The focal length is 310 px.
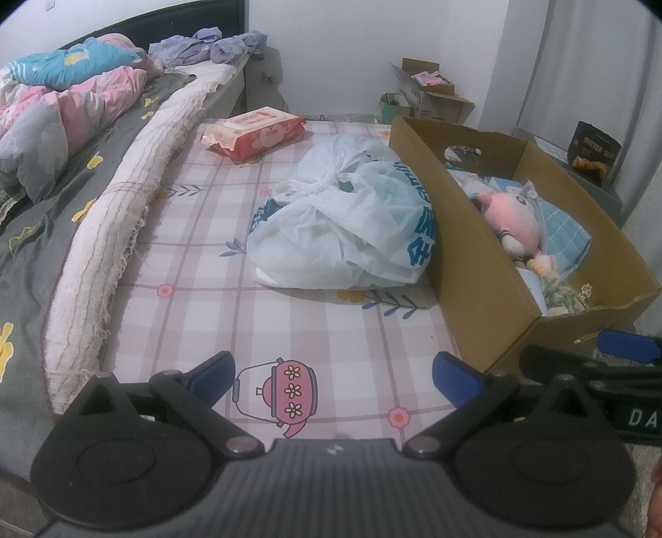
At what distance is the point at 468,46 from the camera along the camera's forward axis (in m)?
1.290

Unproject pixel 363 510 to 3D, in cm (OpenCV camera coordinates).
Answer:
(0.4, 3.9, 4.2)

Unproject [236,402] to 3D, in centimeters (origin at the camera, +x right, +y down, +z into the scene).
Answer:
(-9.0, 10.7, 24.5)

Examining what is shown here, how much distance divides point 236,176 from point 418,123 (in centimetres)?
31.6

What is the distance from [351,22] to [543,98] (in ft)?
4.014

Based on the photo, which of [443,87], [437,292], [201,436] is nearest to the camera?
[201,436]

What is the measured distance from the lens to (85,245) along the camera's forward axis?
26.3 cm

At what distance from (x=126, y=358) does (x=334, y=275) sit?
23.1cm

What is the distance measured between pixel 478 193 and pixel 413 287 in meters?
0.165

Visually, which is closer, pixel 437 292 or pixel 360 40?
pixel 437 292

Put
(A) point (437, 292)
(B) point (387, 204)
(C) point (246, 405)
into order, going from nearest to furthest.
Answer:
(C) point (246, 405) → (B) point (387, 204) → (A) point (437, 292)

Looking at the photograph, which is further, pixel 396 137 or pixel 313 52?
pixel 313 52

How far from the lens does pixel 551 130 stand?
1183mm

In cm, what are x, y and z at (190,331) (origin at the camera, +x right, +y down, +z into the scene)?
(-15.0, 5.1, 28.5)

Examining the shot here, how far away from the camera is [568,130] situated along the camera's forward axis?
107.3cm

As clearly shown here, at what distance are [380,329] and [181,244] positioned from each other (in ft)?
0.889

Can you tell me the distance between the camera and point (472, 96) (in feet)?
4.616

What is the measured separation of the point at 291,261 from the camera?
0.300 m

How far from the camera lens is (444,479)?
0.048m

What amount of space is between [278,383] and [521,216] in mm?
355

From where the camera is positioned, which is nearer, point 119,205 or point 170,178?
point 119,205

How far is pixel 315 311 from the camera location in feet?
1.043

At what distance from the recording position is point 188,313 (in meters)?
0.298
